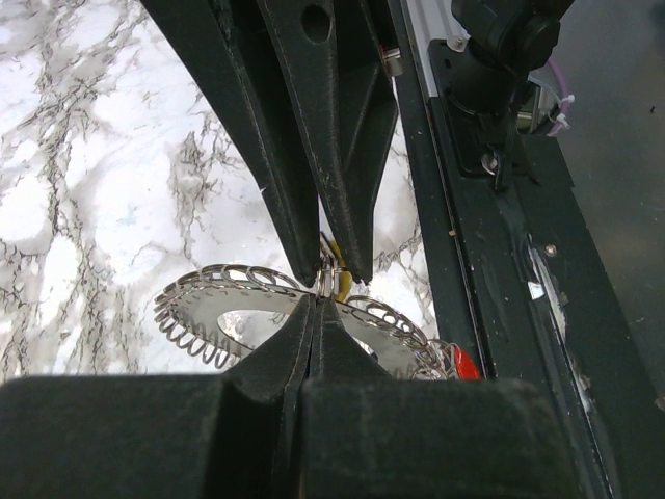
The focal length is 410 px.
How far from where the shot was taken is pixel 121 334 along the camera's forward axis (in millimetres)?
291

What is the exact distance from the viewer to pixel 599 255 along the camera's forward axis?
14.27 inches

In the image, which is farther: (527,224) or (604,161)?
(604,161)

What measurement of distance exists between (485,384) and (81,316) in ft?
1.080

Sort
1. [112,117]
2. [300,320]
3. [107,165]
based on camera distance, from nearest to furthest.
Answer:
[300,320], [107,165], [112,117]

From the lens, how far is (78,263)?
0.313 meters

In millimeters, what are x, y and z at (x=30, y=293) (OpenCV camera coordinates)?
(-226, 29, 298)

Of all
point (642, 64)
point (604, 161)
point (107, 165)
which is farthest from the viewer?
point (642, 64)

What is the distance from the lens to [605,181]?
405mm

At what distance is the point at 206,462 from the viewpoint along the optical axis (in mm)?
33

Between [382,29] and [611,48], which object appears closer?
[382,29]

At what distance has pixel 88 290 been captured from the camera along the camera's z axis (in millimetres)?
304

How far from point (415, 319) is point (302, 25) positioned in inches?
9.74

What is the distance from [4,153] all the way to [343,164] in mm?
374

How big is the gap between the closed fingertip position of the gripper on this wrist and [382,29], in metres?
0.111

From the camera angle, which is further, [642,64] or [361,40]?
[642,64]

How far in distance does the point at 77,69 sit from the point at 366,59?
0.398m

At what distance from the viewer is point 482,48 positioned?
373 mm

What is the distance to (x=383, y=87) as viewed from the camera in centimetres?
15.9

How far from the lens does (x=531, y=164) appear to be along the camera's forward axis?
0.404 metres

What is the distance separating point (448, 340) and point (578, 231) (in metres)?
0.171

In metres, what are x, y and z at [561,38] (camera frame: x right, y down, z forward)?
(0.288, -0.274, 0.513)

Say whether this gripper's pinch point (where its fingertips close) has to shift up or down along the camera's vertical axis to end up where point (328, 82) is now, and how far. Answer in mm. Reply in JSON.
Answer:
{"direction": "up", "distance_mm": 68}

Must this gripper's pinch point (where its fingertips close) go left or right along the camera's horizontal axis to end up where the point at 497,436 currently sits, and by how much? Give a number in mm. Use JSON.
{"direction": "right", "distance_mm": 19}

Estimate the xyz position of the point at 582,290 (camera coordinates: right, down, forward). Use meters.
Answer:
(0.210, 0.031, 0.343)

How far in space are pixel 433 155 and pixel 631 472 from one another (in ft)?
0.999

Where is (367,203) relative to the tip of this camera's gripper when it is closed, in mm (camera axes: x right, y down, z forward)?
(18, -37, 0)
